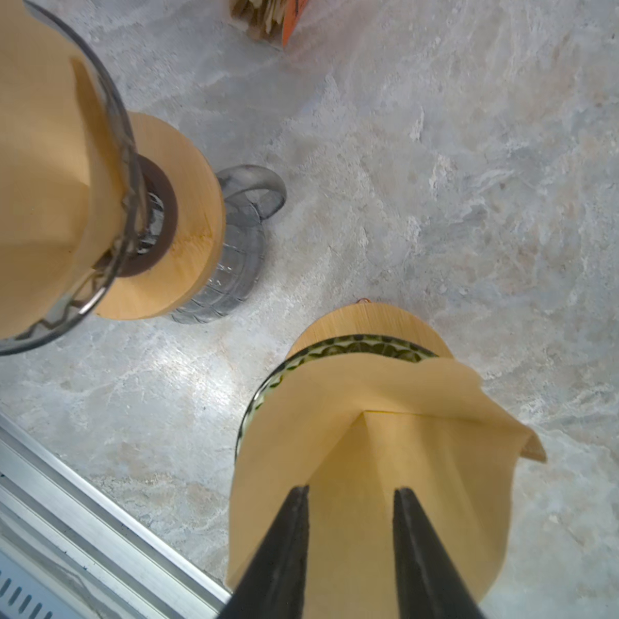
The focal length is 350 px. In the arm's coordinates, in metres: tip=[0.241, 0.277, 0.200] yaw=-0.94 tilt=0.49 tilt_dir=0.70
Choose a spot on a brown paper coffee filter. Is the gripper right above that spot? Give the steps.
Brown paper coffee filter: at (3, 183)
Where the gripper would land: (356, 381)
Error right in the image: about -0.146 m
Error up in the image: about 0.102 m
Image right, in the arm's axes = (cos(yaw), sin(yaw)) = (cos(-0.94), sin(-0.94)) = (0.590, -0.808)
Image up, in the arm's axes = (-sin(yaw), cos(yaw)) = (0.808, 0.590)
Move = error right * image right + error up * image up = -0.146 * (0.590, -0.808) + 0.102 * (0.808, 0.590) = (-0.004, 0.178) m
Goal = tip + move = (0.241, 0.277) + (-0.004, 0.178) = (0.237, 0.455) m
Distance to move = sqrt((-0.004)^2 + 0.178^2) = 0.178 m
Lined up (within 0.02 m)? 0.178 >= 0.02, so no
